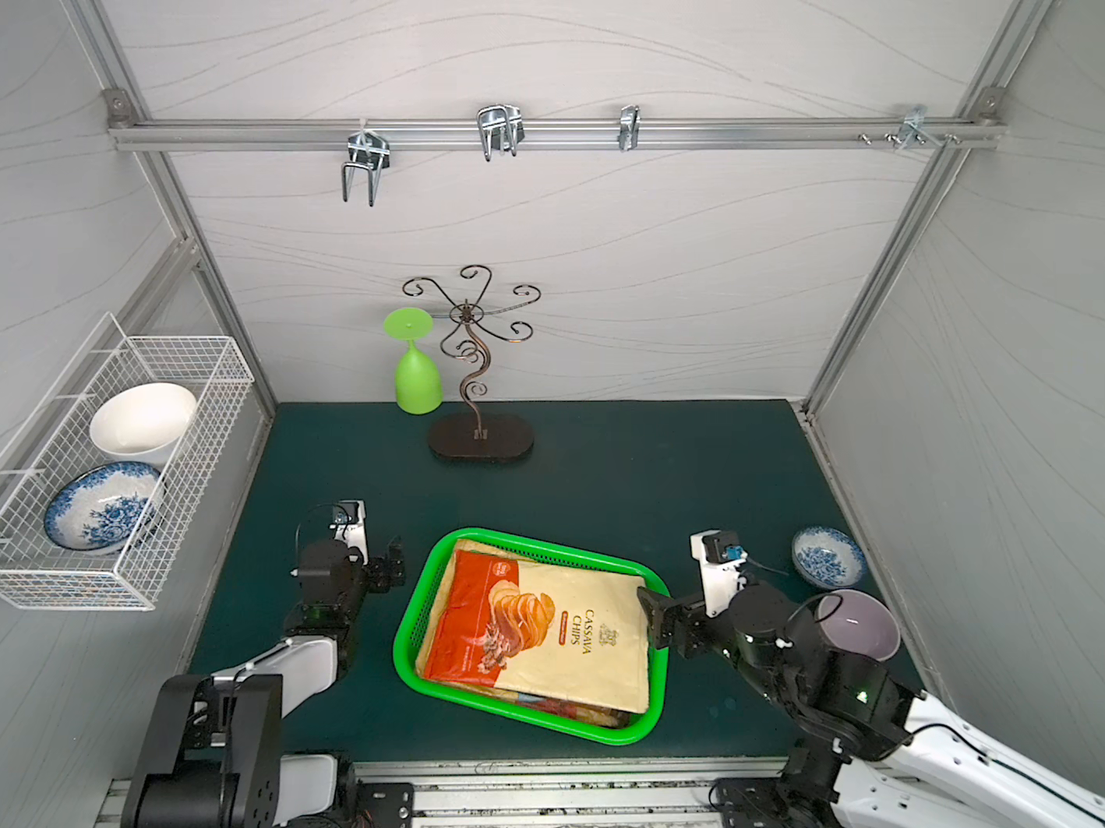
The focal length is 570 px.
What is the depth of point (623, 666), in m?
0.773
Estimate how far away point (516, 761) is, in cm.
81.5
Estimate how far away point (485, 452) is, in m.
1.148
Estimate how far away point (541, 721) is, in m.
0.739
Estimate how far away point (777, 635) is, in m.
0.522
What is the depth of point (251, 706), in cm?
45.1
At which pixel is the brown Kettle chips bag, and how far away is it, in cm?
(584, 713), 78.6 cm
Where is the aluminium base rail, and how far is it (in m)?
(570, 825), 0.742 m
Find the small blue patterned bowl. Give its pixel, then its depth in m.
(830, 558), 0.993 m
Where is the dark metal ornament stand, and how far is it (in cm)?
(456, 438), 117.1 cm
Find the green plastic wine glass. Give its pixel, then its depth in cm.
(417, 396), 98.7 cm
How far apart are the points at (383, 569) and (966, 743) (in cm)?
67.7
